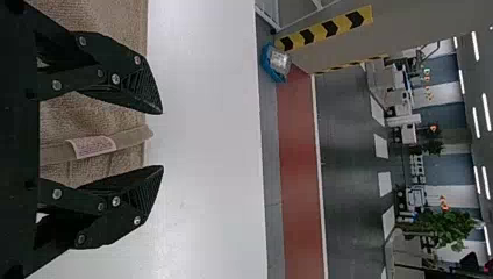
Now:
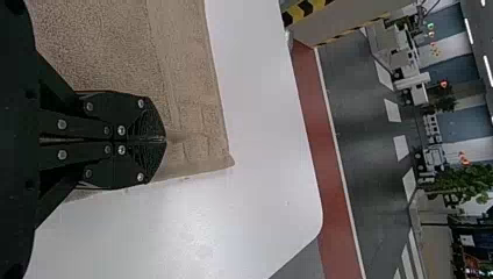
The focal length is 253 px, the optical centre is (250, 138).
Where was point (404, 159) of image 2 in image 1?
[386, 196]
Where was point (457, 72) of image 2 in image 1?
[447, 118]
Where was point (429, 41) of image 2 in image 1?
[424, 84]
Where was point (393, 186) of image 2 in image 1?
[372, 222]
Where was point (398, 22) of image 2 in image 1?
[397, 62]
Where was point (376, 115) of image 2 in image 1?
[363, 149]
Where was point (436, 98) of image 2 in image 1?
[424, 140]
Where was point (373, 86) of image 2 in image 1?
[365, 120]
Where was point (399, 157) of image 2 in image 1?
[381, 193]
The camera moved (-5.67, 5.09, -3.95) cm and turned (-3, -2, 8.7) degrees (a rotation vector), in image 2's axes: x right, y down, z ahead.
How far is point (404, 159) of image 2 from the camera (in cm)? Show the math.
Same point in image 1: (386, 196)
Lens distortion: small
Corrected for the turn = (386, 196) rotated by (3, 2, -8.7) degrees = (403, 161)
Parallax in y = 161 - 159 = 2 px, too small to triangulate
Depth by eye ≈ 627.7 cm
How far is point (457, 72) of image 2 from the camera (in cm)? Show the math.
Same point in image 1: (447, 118)
Lens distortion: small
Corrected for the turn = (447, 118) rotated by (3, 2, -8.7) degrees = (457, 72)
Parallax in x = 457 - 457 = 0 px, too small to triangulate
Depth by eye ≈ 1141.5 cm
